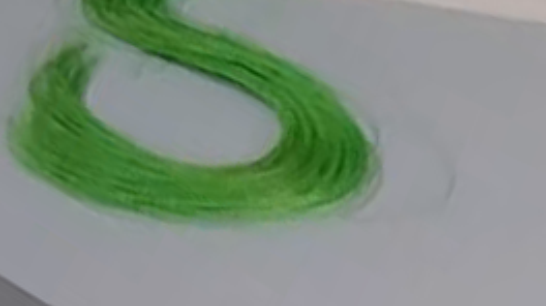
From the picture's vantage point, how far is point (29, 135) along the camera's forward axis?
47.8 centimetres

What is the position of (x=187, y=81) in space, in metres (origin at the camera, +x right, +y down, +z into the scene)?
(-0.035, -0.029, 0.520)

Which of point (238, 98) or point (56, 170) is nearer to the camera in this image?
point (56, 170)

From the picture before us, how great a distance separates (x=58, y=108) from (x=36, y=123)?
1.0 centimetres

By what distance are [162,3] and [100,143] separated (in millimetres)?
124

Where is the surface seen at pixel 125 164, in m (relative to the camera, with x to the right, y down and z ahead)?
(-0.054, 0.004, 0.464)

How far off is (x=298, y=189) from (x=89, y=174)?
76mm

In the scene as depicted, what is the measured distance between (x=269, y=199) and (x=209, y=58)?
0.087 metres

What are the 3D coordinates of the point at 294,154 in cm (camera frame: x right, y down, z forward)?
(0.8, 0.0, 47.9)

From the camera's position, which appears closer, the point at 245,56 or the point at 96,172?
the point at 96,172

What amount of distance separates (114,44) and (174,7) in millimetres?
50

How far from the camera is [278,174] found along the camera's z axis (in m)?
0.466

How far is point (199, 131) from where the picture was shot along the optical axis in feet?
1.622

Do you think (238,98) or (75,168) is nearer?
(75,168)

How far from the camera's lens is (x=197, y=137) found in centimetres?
49.1

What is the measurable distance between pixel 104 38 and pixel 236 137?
7.9cm

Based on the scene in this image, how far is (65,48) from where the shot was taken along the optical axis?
52.5 centimetres

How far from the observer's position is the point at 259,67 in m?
0.511

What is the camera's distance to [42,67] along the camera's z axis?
515mm

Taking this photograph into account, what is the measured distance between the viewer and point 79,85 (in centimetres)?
50.7

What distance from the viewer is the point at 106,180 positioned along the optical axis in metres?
0.462
